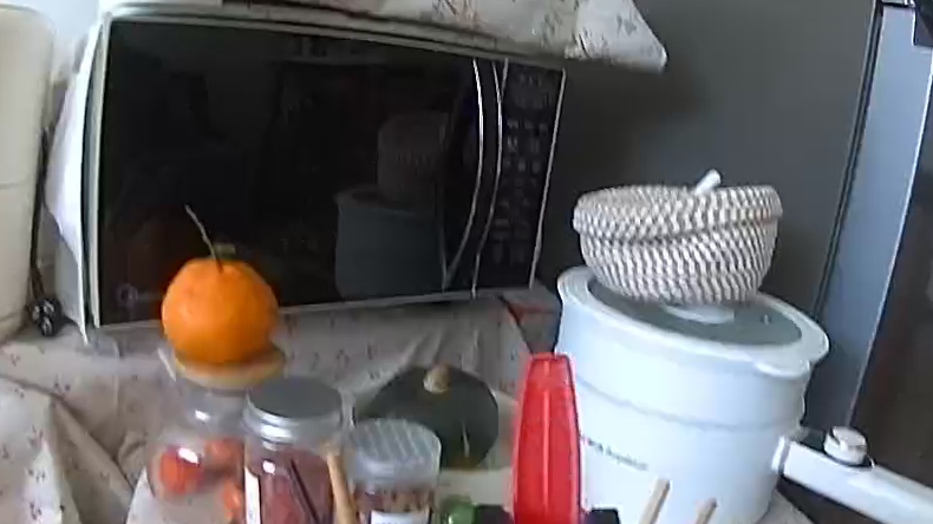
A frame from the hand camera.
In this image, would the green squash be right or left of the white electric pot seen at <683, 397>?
Left

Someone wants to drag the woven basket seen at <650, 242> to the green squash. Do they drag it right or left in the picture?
Left

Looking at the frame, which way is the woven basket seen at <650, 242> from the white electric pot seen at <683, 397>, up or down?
Up

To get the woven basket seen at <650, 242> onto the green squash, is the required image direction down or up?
Down

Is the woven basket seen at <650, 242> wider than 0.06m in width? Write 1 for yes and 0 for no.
1

